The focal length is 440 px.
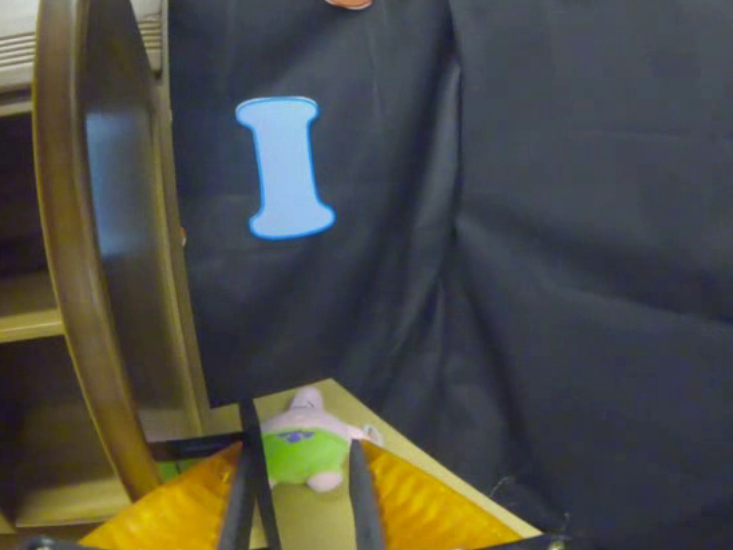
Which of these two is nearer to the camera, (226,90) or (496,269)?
(226,90)

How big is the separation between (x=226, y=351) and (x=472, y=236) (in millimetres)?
663

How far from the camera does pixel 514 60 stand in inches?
33.48

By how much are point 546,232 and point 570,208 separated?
0.087m

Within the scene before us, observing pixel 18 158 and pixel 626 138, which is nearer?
pixel 18 158

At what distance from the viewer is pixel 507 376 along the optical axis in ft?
3.437

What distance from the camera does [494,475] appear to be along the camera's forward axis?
1.142 m

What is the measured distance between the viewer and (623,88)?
66.4 centimetres

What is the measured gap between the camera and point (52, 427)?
1.665ft

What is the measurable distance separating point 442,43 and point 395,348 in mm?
893

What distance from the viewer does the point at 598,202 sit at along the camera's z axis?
2.553ft

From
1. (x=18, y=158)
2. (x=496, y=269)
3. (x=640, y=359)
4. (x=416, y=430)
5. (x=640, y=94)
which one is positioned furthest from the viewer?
(x=416, y=430)

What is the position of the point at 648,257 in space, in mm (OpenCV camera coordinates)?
(553, -35, 706)

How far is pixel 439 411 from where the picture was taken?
4.023ft

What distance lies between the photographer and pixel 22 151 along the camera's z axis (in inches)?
17.45

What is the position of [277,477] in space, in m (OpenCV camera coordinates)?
(-0.121, 0.343, 0.566)

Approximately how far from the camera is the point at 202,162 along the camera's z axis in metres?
0.731

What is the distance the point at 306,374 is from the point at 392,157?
0.588 m

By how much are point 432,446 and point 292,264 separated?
2.749 ft

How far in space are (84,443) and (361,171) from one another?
0.797 m

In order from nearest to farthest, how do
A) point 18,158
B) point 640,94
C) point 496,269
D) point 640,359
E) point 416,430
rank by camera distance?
point 18,158 < point 640,94 < point 640,359 < point 496,269 < point 416,430

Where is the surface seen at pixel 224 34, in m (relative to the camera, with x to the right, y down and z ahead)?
(-0.260, -0.544, 0.691)

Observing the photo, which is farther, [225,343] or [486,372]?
[486,372]
